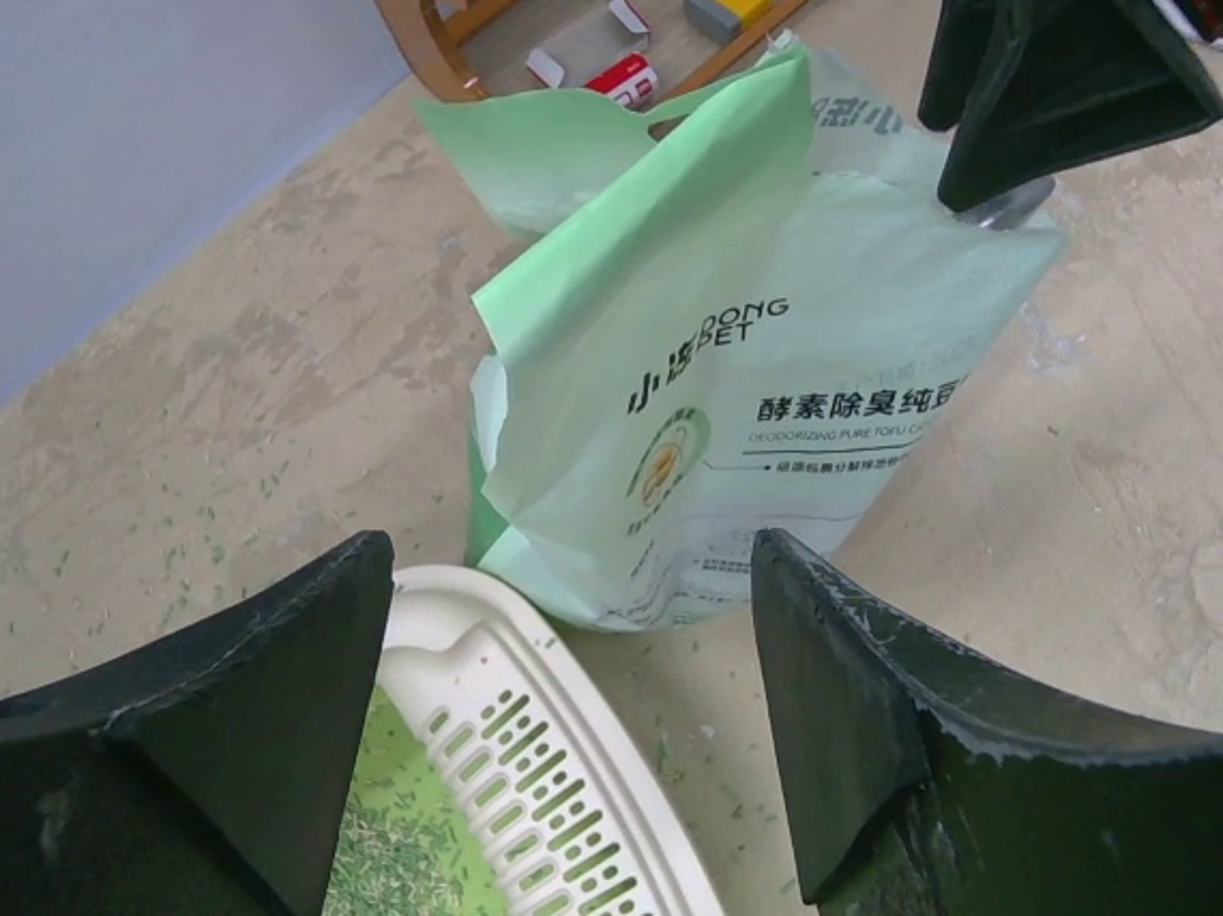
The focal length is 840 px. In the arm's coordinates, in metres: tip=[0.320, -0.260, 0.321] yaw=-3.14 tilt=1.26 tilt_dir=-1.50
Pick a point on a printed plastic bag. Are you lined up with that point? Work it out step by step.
Printed plastic bag: pixel (737, 331)
Spot straight below the gripper: (714, 700)
Error right in the picture ~ 0.029 m
Error up in the picture ~ 0.086 m
Picture right, in the arm's axes = (cos(yaw), sin(yaw)) = (cos(-3.14), sin(-3.14)) = (-1.000, -0.002)
Picture up, in the arm's axes = (-sin(yaw), cos(yaw)) = (0.002, -1.000)
Move = error right * picture right + error up * picture up = 0.029 * (-1.000, -0.002) + 0.086 * (0.002, -1.000) = (-0.029, -0.086) m
New position = tip + move = (0.320, -0.260) + (-0.029, -0.086) = (0.291, -0.346) m
Distance to move = sqrt((-0.029)**2 + (-0.086)**2) = 0.091 m
Lined up (within 0.02 m)? 0.091 >= 0.02, so no
